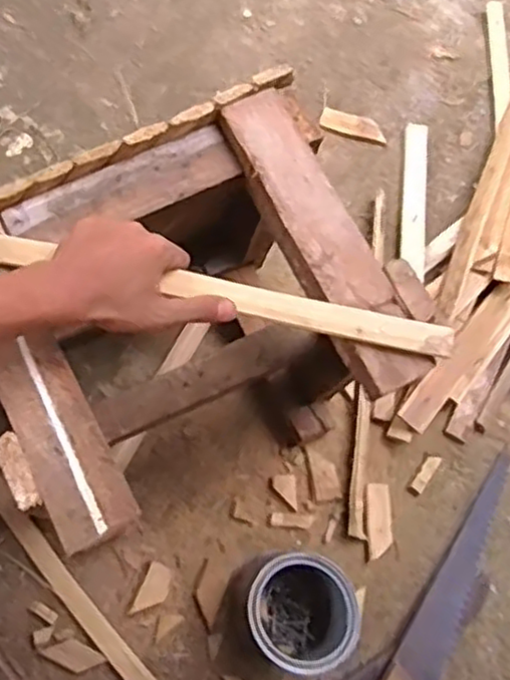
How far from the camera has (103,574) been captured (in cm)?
81.9

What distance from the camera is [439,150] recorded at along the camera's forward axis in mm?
1061

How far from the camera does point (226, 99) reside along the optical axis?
0.620 metres

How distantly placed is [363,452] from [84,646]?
394 millimetres

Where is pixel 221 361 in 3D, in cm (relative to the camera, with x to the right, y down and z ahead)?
(-3.9, 1.9, 71.6)

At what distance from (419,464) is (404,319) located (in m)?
0.377

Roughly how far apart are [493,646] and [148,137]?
0.685m

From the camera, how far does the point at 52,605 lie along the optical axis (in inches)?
31.33

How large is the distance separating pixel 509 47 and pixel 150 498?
0.865 metres

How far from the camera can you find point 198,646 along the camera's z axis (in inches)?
32.40

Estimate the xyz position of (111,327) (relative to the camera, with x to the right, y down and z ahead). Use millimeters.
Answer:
(-109, -10, 511)

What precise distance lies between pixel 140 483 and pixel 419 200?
54.4 centimetres

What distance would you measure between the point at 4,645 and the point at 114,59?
0.823 meters

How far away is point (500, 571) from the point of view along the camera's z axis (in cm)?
89.4

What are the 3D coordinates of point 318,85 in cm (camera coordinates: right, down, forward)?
(9.1, -39.0, 106.5)

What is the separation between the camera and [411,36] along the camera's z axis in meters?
1.117

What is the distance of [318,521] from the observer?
87.2cm

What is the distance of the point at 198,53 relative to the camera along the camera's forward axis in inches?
41.99
